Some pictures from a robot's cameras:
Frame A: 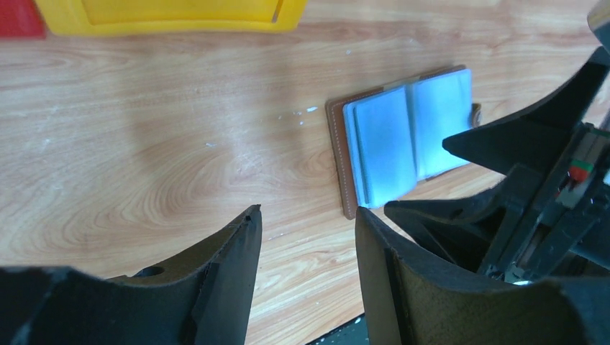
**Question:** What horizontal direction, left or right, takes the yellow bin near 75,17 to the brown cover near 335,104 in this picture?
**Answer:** right

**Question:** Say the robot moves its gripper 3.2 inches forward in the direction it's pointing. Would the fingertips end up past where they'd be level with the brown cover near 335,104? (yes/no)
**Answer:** no

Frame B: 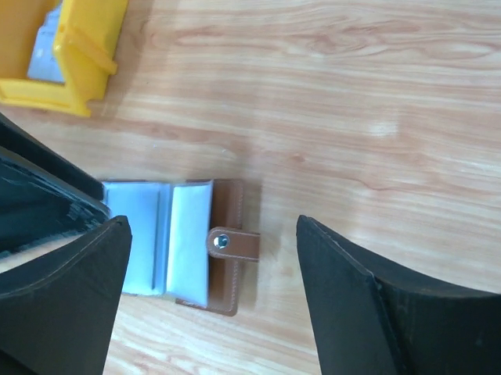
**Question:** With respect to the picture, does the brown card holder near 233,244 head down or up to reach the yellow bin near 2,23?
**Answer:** up

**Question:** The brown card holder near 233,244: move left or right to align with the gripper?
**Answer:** left

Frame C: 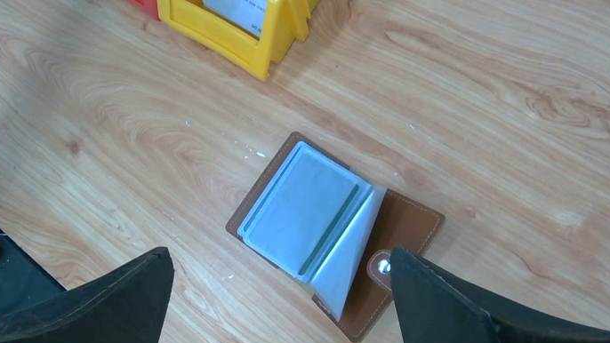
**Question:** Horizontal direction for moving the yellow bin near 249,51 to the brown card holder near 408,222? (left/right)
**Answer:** right

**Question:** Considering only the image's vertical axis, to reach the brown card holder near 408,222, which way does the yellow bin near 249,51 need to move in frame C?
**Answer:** down

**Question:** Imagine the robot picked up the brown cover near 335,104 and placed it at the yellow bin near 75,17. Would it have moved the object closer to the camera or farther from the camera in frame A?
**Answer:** closer

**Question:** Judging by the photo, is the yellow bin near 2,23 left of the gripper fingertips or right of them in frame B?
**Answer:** left

